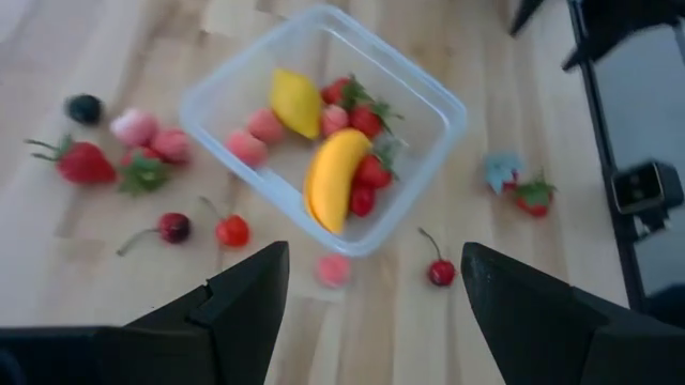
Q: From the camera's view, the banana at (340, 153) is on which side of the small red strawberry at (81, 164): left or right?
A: Right.
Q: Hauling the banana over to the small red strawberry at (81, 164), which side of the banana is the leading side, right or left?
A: Left.
